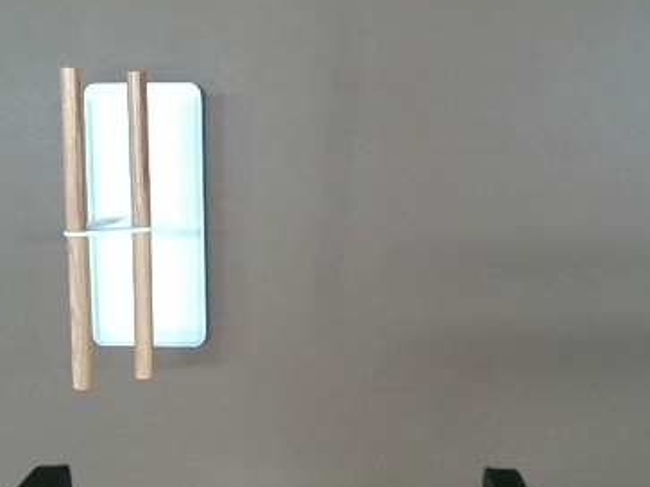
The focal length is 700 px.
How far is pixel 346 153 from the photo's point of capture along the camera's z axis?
24.84 inches

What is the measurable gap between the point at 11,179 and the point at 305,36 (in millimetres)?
301

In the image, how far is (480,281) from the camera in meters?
0.64

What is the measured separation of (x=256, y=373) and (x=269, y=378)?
0.042 feet

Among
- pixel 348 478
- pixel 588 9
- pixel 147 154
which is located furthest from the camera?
pixel 348 478

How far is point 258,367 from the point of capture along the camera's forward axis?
653 mm

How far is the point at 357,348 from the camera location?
0.65 metres

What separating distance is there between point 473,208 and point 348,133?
0.13 meters

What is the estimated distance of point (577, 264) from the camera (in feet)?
2.09

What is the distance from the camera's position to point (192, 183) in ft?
2.08

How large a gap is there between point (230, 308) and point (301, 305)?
67mm

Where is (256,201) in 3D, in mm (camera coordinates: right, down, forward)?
(-62, -38, 637)

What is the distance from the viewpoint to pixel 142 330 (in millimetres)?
549

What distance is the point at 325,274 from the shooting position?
0.64 m

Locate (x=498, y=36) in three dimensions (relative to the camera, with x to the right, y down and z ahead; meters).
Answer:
(0.154, -0.184, 0.618)

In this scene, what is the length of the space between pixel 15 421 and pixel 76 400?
65 millimetres

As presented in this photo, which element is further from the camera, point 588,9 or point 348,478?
point 348,478

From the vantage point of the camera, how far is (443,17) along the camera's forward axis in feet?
2.02

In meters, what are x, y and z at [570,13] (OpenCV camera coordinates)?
(0.217, -0.204, 0.614)

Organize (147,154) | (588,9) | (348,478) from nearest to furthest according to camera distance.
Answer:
(147,154) < (588,9) < (348,478)

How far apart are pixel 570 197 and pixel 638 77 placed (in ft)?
0.40

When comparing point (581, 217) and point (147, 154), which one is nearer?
point (147, 154)

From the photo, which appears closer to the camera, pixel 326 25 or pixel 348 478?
pixel 326 25
